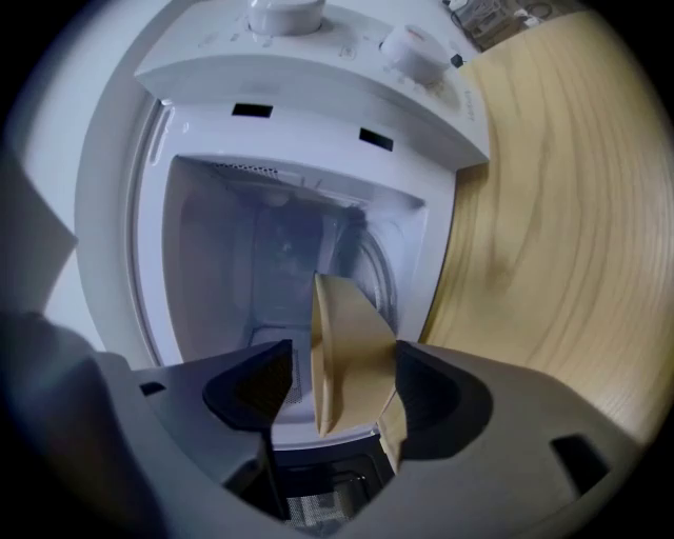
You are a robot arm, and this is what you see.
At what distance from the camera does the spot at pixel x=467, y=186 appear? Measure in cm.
That's 11.5 centimetres.

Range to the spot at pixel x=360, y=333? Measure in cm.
9.5 centimetres.

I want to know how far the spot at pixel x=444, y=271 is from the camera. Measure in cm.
Somewhere near 13.9 centimetres.

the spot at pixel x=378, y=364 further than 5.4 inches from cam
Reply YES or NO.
NO

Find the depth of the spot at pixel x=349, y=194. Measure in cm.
The spot at pixel x=349, y=194 sits about 13.5 centimetres away.

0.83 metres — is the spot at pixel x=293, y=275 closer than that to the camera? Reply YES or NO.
YES

